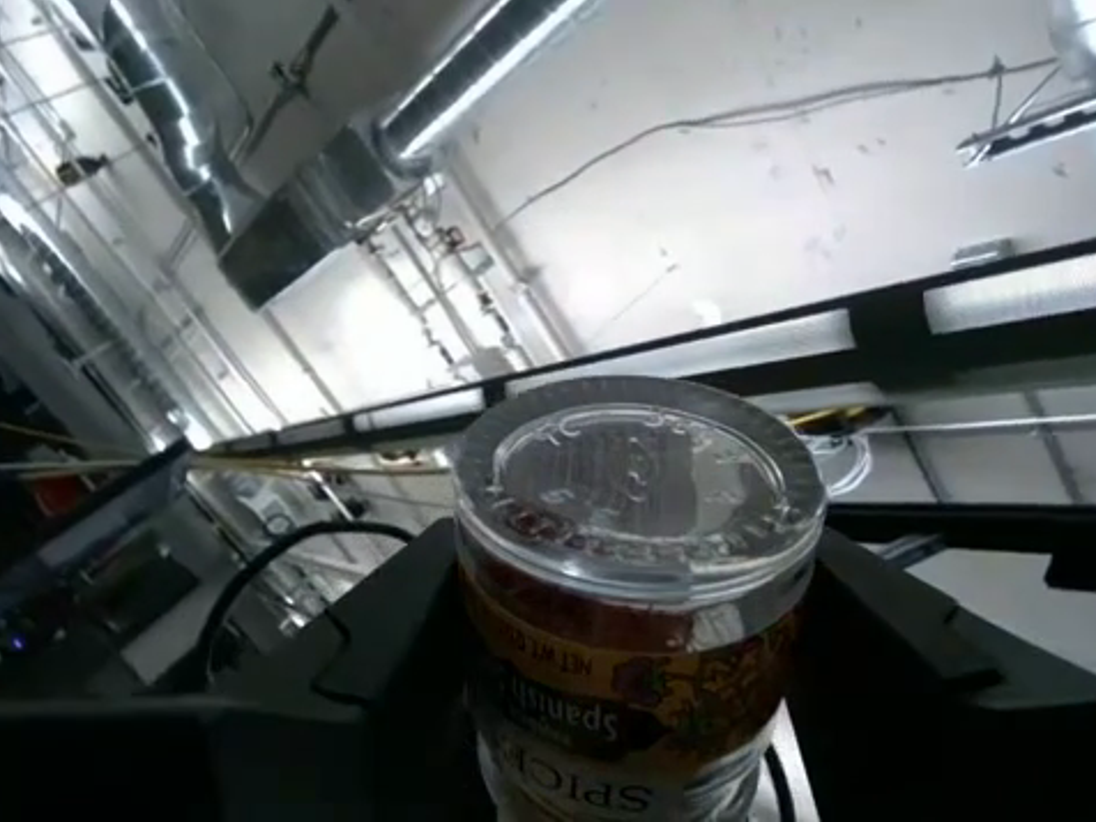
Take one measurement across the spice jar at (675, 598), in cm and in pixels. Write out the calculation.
True size ≈ 3.6 cm
Edges: (463, 598), (802, 598)
Size in pixels = 802 − 463 = 339 px
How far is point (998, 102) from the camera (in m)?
1.533
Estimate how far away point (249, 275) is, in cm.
321.6
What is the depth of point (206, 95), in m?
2.911
